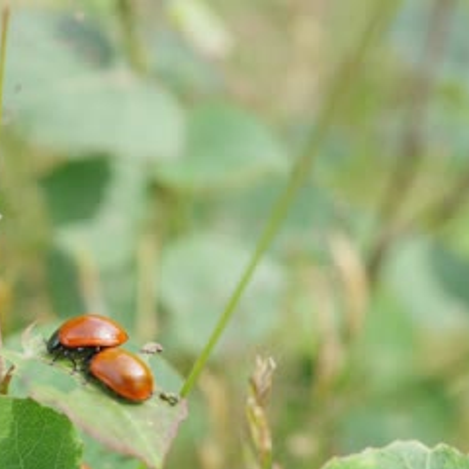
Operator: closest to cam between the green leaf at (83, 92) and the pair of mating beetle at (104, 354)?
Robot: the pair of mating beetle
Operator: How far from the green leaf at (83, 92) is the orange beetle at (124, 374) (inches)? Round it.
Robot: approx. 7 inches
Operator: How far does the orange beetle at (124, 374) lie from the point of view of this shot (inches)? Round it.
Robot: approx. 8 inches
